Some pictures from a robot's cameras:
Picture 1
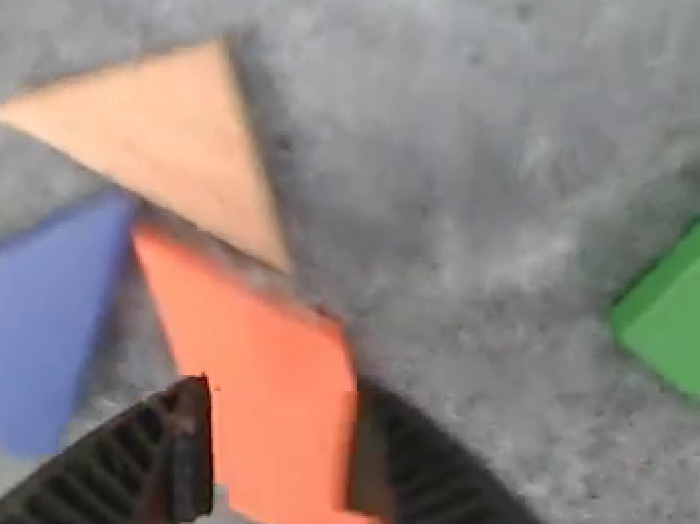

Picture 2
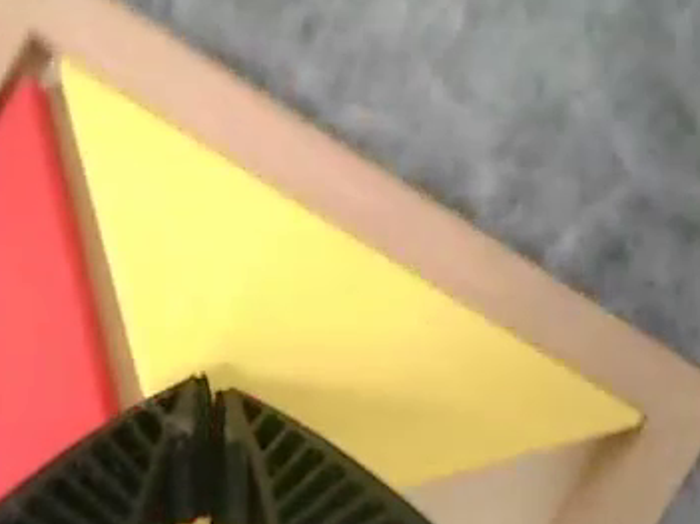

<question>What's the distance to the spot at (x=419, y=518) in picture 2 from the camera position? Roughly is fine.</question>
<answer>10cm</answer>
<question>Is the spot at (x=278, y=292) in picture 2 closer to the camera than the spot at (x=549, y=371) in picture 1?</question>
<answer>yes</answer>
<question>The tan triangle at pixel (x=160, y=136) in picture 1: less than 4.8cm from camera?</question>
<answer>no</answer>
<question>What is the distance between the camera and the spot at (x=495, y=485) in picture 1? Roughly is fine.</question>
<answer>10cm</answer>
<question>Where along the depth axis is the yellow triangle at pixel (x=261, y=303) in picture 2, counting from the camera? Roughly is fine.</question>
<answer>12cm</answer>
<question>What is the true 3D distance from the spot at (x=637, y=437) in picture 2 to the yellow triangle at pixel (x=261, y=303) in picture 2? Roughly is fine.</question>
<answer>6cm</answer>
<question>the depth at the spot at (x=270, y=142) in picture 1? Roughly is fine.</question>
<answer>13cm</answer>
